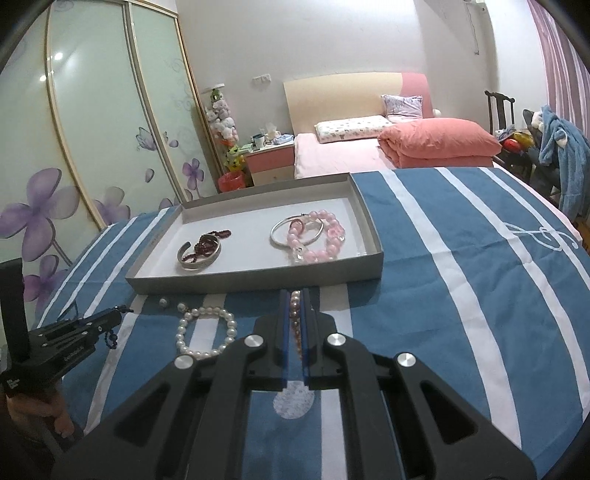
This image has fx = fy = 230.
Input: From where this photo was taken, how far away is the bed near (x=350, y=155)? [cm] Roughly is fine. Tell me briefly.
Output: Approximately 136 centimetres.
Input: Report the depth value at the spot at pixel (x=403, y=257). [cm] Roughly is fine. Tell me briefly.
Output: That's 23 centimetres.
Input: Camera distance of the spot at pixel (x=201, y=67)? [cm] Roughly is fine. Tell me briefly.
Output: 163 centimetres or so.
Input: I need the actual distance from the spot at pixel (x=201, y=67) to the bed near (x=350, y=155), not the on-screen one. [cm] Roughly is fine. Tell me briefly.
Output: About 176 centimetres apart.
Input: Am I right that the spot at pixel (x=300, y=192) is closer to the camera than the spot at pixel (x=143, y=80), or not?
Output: Yep.
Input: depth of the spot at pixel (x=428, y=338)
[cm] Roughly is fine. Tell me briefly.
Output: Close to 15 centimetres.
